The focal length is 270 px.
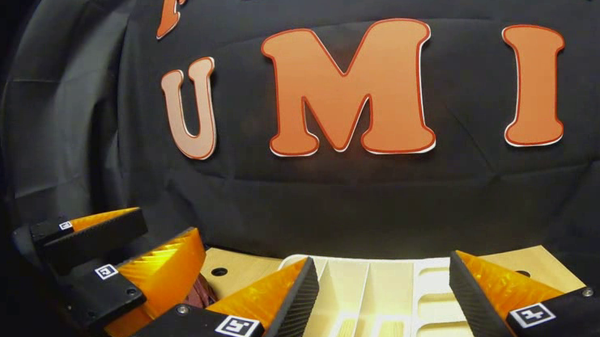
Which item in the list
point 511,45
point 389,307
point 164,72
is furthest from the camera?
point 164,72

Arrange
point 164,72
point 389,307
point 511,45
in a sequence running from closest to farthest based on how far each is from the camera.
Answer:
point 511,45 < point 389,307 < point 164,72

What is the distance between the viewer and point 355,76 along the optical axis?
1.532ft

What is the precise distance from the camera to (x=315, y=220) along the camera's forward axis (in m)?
0.651

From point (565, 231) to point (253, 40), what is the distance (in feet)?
3.304

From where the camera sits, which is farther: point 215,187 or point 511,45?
point 215,187

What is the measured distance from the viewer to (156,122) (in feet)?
2.467

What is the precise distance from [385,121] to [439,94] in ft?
0.400

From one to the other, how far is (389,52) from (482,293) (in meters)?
0.471

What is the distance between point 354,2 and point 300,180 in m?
0.464

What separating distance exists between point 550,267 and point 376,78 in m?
0.704

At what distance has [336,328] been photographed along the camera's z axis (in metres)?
0.456

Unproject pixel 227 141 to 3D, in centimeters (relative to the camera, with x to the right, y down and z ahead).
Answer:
(-18.7, -7.4, 65.0)

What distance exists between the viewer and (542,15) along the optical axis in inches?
10.49

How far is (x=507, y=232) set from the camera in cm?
49.0

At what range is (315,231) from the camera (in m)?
0.671

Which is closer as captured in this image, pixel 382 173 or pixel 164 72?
pixel 382 173

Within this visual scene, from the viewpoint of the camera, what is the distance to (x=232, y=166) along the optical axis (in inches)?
26.47

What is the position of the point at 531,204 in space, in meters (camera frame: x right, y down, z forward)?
(0.528, 0.114, 0.431)

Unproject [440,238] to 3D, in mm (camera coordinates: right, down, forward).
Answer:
(335, 206, 560)

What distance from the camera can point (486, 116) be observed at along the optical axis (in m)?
0.394

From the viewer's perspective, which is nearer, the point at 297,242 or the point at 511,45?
the point at 511,45

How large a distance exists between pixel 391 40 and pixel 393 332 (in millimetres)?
657
